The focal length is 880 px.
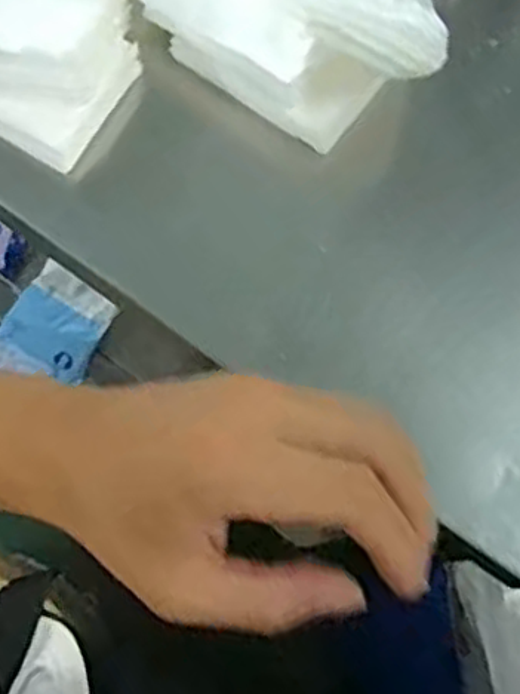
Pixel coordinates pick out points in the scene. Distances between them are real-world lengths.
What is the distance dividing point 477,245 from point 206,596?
40.6 cm

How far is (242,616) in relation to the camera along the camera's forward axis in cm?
33.2

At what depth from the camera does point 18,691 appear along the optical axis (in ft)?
1.838

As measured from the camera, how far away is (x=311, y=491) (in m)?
0.316

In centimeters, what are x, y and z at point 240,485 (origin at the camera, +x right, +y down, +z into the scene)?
(-0.7, 4.7, 31.9)

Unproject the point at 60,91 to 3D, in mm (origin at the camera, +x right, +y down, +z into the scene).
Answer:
(-99, -126, 415)

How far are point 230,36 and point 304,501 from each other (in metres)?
0.237

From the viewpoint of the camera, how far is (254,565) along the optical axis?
337mm

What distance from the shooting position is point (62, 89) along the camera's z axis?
1.358 feet

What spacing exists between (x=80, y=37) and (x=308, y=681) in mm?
457

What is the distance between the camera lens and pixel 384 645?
63.4 centimetres

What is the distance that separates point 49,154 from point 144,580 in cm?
21.4

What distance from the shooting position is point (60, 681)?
0.563 meters

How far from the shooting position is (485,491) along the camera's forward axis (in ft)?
1.391

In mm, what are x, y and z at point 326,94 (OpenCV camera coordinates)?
(34, -129, 434)

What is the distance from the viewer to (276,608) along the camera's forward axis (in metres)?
0.331
